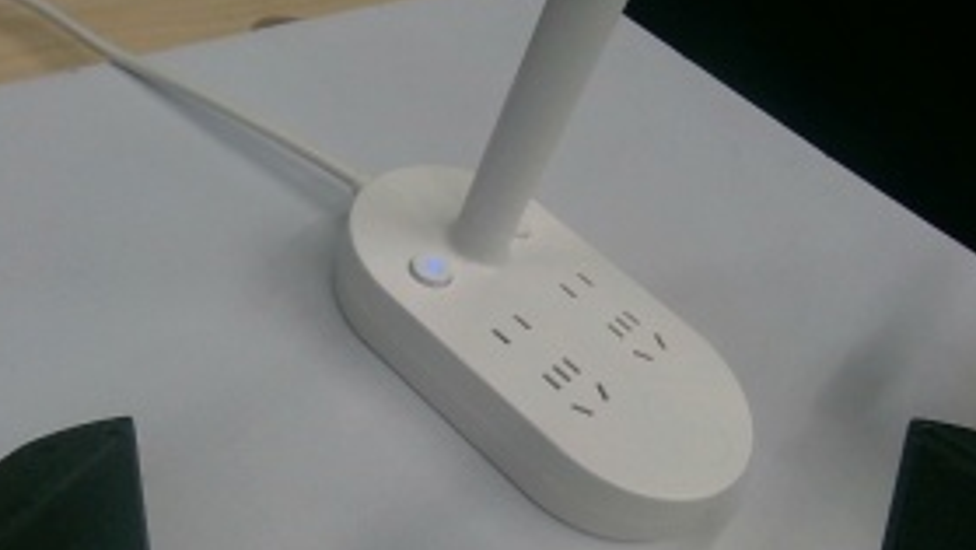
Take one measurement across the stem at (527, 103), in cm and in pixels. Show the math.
Real size ≈ 2.0 cm
Edges: (507, 93), (563, 121)
Size in the image = √((563 − 507)² + (121 − 93)²) = 63 px
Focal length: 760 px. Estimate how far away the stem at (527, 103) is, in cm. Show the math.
Distance = focal length × real size ÷ size in the image = 760 × 2.0 ÷ 63 = 24.1 cm
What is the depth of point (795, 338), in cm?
37.7
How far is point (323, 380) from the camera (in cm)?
27.3
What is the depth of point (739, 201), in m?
0.444
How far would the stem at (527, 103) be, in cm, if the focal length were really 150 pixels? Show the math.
Distance = focal length × real size ÷ size in the image = 150 × 2.0 ÷ 63 = 4.8 cm
